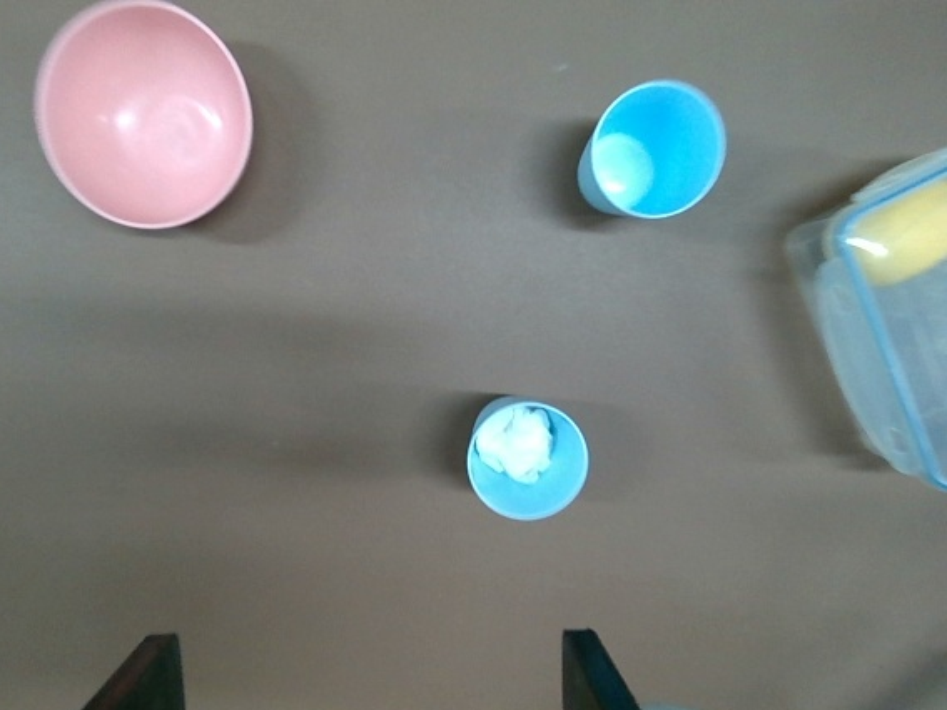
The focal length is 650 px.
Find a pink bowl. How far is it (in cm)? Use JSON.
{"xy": [142, 112], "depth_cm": 43.4}
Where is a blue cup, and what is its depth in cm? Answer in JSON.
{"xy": [652, 159], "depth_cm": 43.7}
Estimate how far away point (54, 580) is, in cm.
51.9
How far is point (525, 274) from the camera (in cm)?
46.4
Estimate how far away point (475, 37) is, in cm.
43.4
